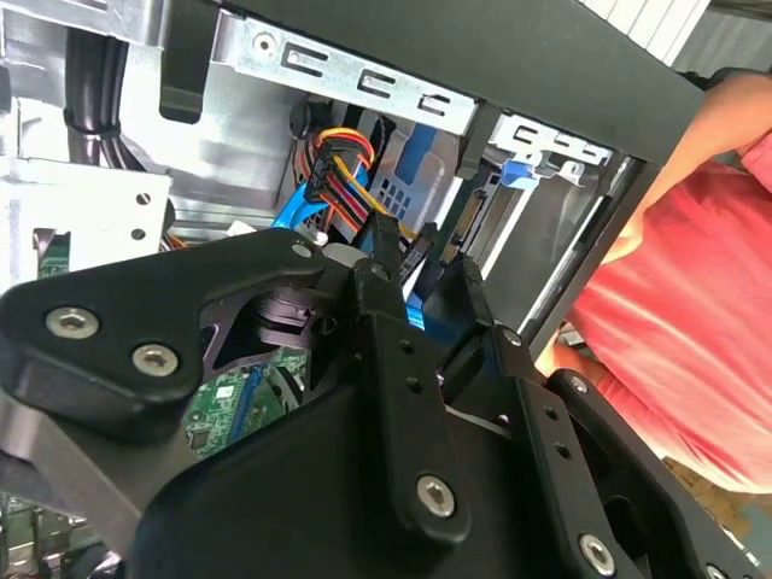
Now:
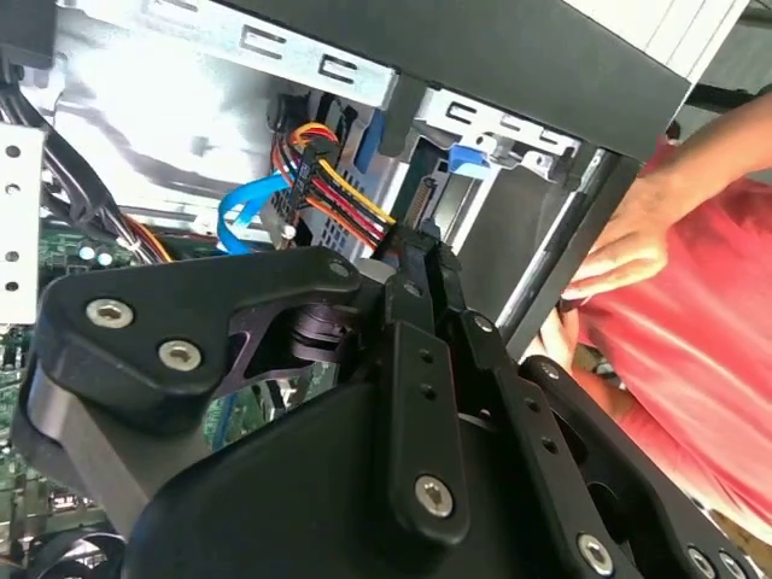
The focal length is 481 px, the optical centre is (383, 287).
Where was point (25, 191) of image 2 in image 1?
[149, 234]
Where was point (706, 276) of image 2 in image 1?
[671, 252]
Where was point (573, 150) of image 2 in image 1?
[606, 159]
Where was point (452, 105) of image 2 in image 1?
[519, 128]
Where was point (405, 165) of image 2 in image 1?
[459, 180]
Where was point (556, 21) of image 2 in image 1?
[612, 49]
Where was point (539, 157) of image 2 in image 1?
[574, 166]
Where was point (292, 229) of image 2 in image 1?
[324, 236]
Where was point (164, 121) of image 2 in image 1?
[184, 130]
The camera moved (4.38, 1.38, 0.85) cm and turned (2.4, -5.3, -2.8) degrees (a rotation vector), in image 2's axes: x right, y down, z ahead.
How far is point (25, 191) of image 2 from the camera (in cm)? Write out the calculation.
Match in image 1: (149, 234)
Lens distortion: small
With the camera's turn undone = (149, 234) rotated by (-2.4, 5.3, 2.8) degrees = (205, 246)
Disparity in x = 205 - 25 = 180 px
Pixels from centre = 205 - 383 = -178 px
Depth = (focal length × move right - pixels from centre × move ahead) / disparity = (481 × 4.38 - (-178) × 0.85) / 180 = (2106.78 - (-151.3)) / 180 = 2258.08 / 180 = 12.5 cm
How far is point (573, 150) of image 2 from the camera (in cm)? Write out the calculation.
Match in image 1: (606, 159)
Lens distortion: small
With the camera's turn undone = (606, 159) rotated by (-2.4, 5.3, 2.8) degrees = (666, 187)
Disparity in x = 666 - 573 = 93 px
Pixels from centre = 666 - 383 = 283 px
Depth = (focal length × move right - pixels from centre × move ahead) / disparity = (481 × 4.38 - 283 × 0.85) / 93 = (2106.78 - 240.55) / 93 = 1866.23 / 93 = 20.1 cm
